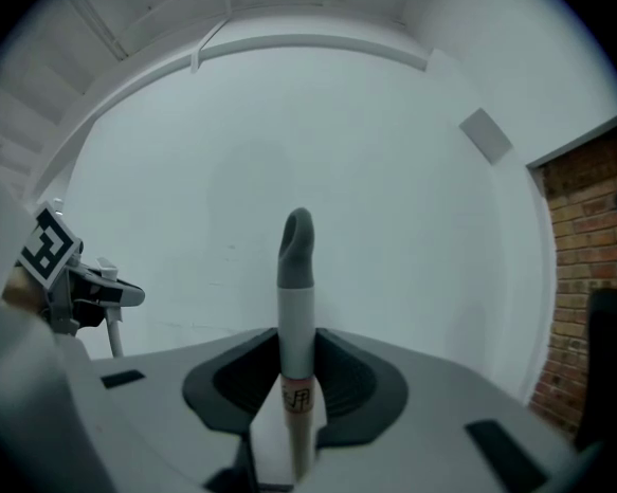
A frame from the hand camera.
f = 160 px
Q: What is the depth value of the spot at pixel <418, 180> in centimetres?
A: 40.1
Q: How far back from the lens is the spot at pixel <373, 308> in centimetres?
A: 35.2
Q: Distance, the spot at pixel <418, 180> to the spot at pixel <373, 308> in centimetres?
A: 38.1
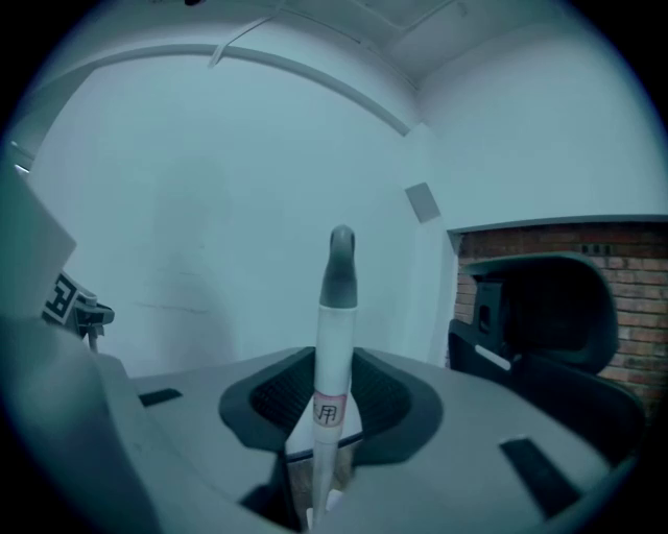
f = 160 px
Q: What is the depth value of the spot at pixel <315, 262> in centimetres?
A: 59.3
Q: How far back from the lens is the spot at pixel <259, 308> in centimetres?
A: 49.6
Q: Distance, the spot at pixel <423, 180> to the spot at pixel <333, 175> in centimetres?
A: 55.3
